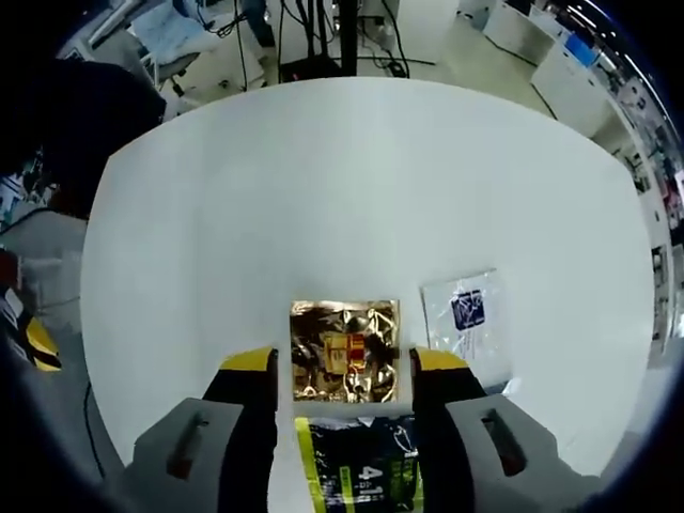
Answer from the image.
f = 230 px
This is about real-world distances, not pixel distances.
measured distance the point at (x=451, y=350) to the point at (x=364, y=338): 6 centimetres
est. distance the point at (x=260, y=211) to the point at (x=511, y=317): 20 centimetres
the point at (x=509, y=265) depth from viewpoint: 14 centimetres
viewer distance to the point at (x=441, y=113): 17 centimetres
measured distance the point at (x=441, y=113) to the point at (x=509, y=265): 15 centimetres
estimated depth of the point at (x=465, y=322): 13 centimetres
